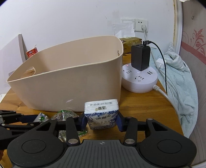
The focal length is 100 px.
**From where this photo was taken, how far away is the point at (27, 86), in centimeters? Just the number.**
14.3

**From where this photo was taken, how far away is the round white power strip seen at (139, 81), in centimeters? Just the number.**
22.7

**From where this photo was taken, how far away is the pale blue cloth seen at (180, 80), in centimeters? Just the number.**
36.7

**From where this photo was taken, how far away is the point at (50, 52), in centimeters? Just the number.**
30.1

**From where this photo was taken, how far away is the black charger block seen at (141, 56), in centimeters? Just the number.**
22.8

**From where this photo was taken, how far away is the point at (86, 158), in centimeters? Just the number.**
4.3

